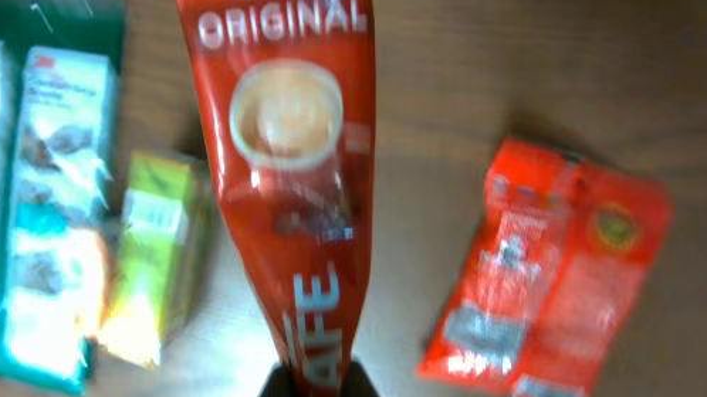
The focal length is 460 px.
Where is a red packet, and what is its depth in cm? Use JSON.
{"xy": [572, 230], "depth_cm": 26.3}
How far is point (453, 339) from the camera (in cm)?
29.4
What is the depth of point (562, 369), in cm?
28.0
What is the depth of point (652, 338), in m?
0.296
